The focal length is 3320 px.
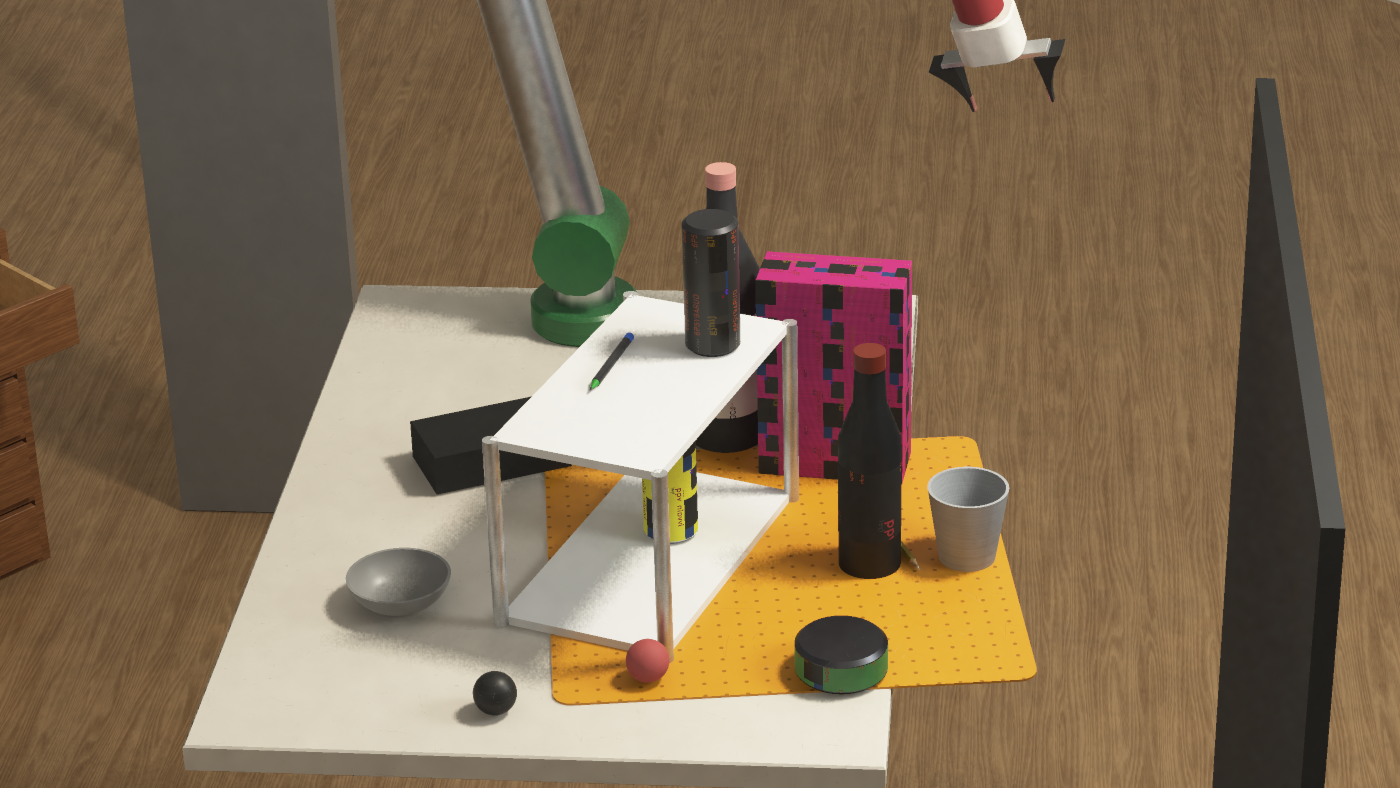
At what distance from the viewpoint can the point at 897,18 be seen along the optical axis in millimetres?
6698

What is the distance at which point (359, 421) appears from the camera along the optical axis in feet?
11.346

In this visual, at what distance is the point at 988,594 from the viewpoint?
10.271 ft

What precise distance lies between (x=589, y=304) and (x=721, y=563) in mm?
510

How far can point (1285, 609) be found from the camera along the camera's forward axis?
3038mm

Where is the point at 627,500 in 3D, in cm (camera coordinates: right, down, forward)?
(-7.2, 10.5, 328.2)

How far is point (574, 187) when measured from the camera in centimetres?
352.7

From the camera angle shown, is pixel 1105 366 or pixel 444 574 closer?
pixel 444 574

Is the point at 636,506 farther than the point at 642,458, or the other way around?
the point at 636,506

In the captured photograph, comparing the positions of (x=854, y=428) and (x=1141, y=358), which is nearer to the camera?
(x=854, y=428)

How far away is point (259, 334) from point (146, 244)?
1048 mm

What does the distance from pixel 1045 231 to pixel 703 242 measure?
2.820 m

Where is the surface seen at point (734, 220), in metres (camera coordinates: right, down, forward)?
(0.032, -0.162, 3.094)

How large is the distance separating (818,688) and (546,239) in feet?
2.462

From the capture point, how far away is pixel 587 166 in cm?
353.5

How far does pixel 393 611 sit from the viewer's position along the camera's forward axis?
122.02 inches

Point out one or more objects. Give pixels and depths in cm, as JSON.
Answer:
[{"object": "can", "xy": [711, 282], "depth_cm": 309.8}, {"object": "bowl", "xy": [398, 580], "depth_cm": 317.0}]

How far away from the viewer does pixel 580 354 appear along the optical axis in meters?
3.152
